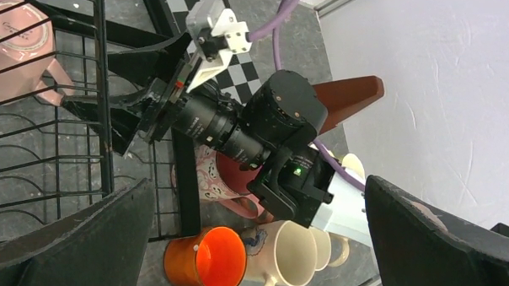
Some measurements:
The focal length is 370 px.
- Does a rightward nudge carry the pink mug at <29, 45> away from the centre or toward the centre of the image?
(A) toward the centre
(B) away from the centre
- A
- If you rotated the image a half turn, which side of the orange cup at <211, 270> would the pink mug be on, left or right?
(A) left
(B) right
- B
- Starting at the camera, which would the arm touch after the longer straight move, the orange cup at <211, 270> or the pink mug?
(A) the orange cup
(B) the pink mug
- A
